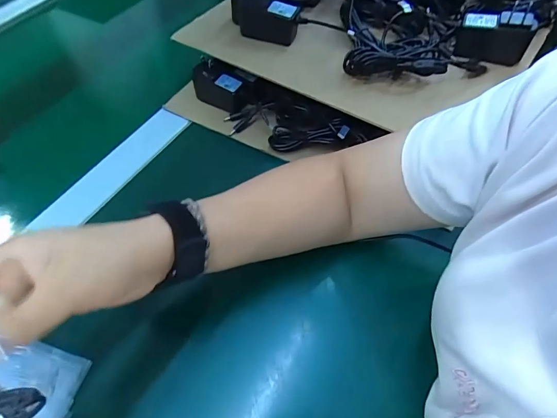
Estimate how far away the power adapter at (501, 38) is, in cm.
41.2
